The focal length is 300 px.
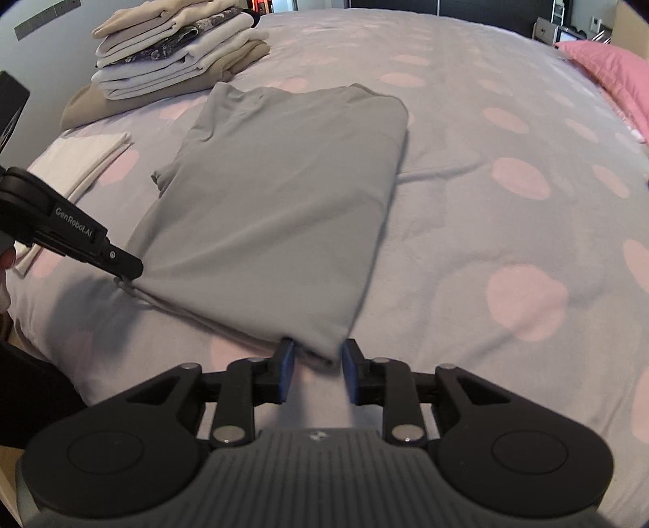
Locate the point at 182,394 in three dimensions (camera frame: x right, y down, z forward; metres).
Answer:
(-0.037, 0.031, 0.069)

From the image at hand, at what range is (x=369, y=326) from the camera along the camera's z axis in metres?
0.178

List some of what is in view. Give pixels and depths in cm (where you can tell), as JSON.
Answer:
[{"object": "pink pillow", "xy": [609, 69]}, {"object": "bedspread", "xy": [487, 203], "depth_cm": 22.7}, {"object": "garment", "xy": [284, 195], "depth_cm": 21.2}]

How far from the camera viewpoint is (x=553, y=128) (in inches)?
12.22

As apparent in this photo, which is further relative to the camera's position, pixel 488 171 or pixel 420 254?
pixel 488 171

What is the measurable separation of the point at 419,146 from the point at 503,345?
208 millimetres

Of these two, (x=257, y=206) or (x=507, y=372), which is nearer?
(x=507, y=372)

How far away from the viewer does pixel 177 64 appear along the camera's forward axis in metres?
0.361

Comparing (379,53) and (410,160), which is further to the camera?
(379,53)

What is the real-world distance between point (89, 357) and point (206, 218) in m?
0.148

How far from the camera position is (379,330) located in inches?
6.94

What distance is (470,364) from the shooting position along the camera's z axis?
6.21 inches

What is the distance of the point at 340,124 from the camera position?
251 millimetres

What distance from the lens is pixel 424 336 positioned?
0.561ft

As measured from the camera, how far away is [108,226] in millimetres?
260

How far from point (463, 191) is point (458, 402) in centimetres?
21.9

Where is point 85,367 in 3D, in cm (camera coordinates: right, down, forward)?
(-18.4, 7.1, 17.4)

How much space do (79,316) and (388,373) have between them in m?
0.259
